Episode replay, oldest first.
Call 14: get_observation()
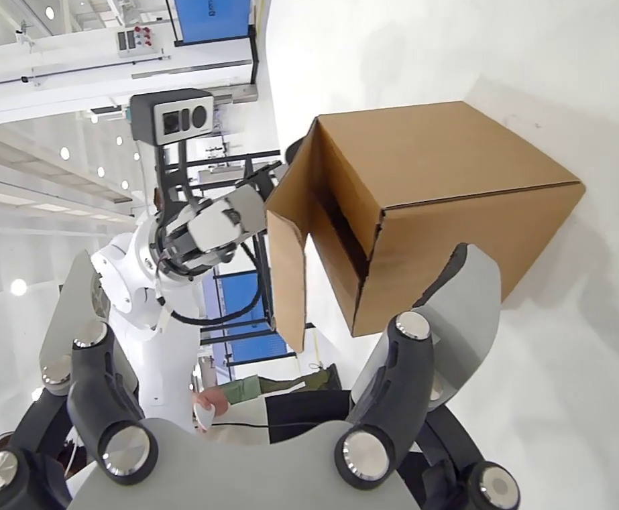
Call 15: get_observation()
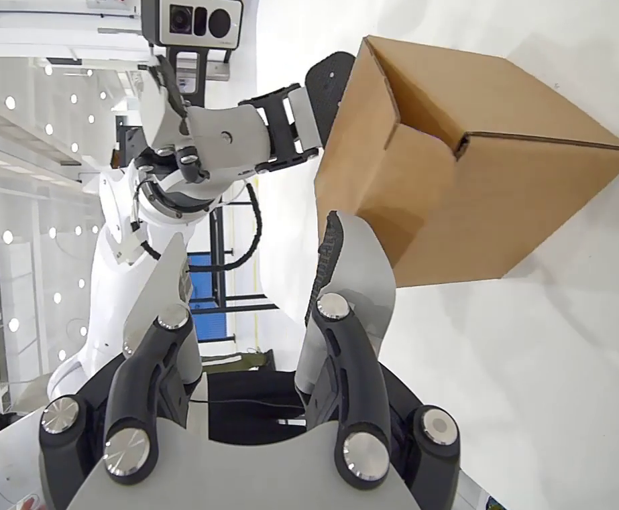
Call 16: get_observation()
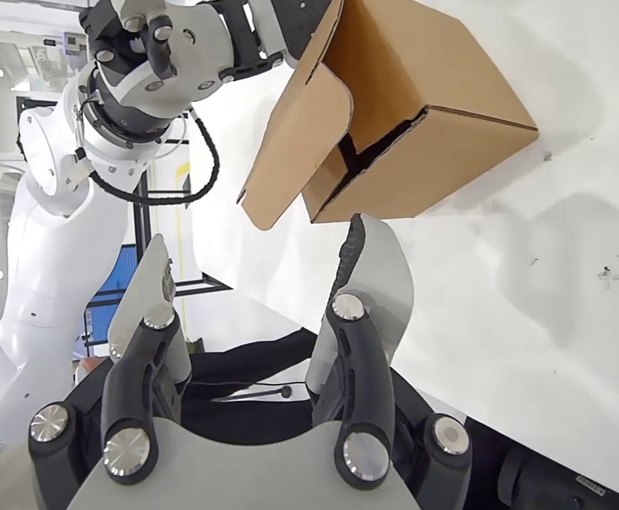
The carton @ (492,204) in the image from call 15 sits 0.123 m from the camera.
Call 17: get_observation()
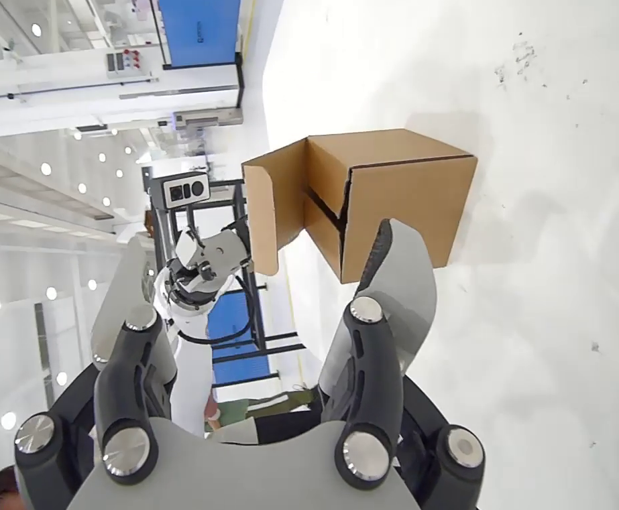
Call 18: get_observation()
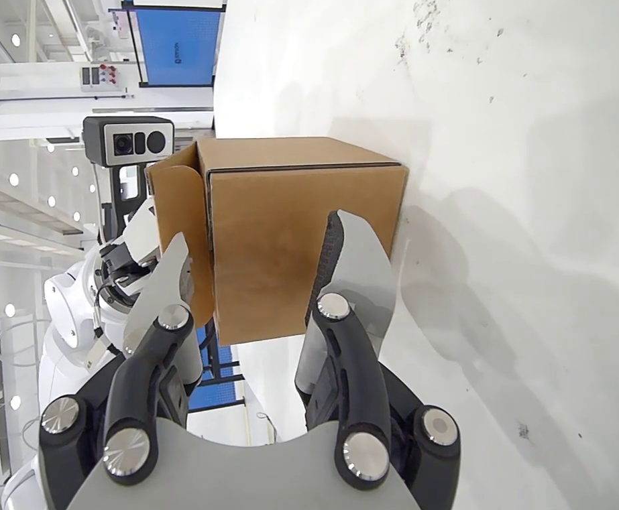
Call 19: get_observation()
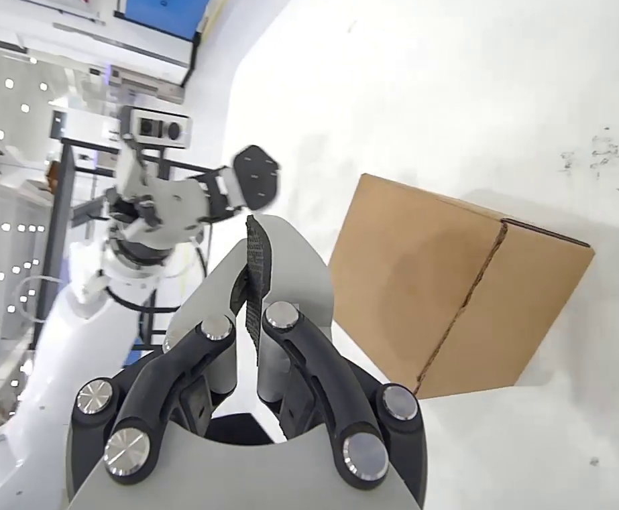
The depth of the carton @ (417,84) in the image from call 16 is 0.115 m.
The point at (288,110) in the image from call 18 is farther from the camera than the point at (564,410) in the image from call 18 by 0.173 m.
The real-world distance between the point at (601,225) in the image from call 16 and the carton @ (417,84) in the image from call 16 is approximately 0.102 m.
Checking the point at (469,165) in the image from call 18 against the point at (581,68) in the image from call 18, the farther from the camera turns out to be the point at (469,165) in the image from call 18.
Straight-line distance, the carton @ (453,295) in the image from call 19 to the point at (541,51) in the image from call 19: 0.161 m.
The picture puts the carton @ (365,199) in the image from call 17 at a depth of 0.193 m.
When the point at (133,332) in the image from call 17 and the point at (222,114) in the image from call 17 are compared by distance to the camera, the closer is the point at (133,332) in the image from call 17.
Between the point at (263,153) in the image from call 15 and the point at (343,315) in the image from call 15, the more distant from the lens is the point at (263,153) in the image from call 15.
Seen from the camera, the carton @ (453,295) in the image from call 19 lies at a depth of 0.136 m.
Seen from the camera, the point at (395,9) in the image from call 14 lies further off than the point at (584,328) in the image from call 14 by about 0.074 m.
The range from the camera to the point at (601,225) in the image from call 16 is 0.143 m.
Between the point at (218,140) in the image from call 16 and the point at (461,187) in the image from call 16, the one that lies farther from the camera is the point at (218,140) in the image from call 16.
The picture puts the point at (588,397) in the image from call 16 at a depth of 0.153 m.
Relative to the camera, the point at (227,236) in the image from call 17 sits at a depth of 0.331 m.
